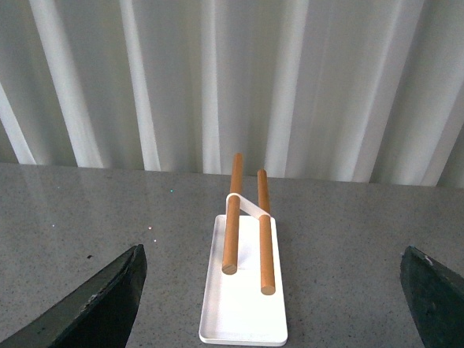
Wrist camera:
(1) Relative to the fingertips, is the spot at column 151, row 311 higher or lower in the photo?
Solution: lower
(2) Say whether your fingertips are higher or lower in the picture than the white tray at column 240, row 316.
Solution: higher
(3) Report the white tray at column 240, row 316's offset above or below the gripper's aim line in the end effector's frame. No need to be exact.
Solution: down 10 inches
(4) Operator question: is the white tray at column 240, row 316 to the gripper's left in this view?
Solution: yes
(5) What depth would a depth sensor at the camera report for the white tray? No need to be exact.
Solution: 15 inches
